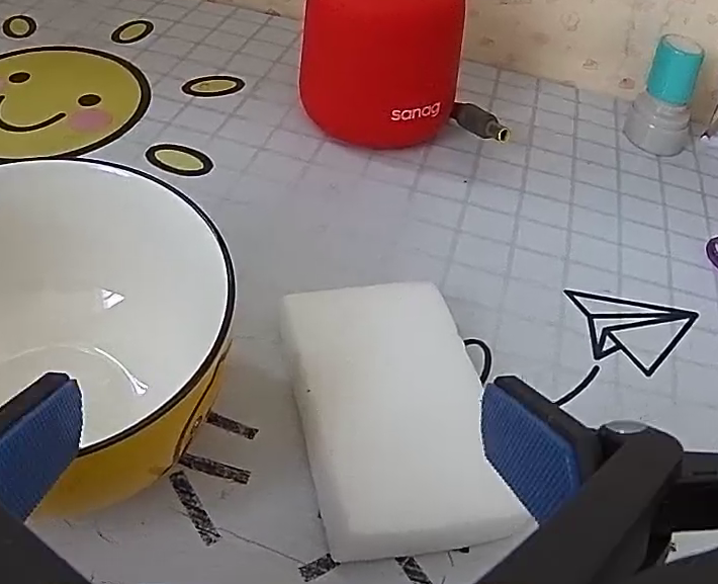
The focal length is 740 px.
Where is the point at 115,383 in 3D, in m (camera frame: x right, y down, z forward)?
(-0.077, 0.030, 0.233)

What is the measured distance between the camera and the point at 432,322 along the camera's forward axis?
264mm

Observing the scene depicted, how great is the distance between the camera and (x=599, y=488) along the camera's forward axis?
8.1 cm

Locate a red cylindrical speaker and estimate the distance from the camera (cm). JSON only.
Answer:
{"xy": [381, 63], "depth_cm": 33.2}

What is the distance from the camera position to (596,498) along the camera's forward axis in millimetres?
79

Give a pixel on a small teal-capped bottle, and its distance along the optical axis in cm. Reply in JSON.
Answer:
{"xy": [669, 93], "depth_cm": 38.2}

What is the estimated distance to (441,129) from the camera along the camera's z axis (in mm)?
393

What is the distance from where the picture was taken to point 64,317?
9.40 inches

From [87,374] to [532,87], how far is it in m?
0.322

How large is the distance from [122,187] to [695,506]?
0.193 meters

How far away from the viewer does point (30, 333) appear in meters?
0.236

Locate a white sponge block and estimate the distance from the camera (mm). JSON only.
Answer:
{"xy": [401, 417], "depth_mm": 234}

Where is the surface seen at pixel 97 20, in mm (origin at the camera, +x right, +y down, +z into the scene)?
(-165, -170, 436)

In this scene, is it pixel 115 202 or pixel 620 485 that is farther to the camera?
pixel 115 202

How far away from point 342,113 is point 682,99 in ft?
0.629

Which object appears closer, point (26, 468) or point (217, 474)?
point (26, 468)

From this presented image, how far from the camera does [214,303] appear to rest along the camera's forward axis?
20.3 cm

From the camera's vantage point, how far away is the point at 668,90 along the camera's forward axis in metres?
0.382

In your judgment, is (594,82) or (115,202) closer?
(115,202)

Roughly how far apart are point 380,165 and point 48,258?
0.178 m
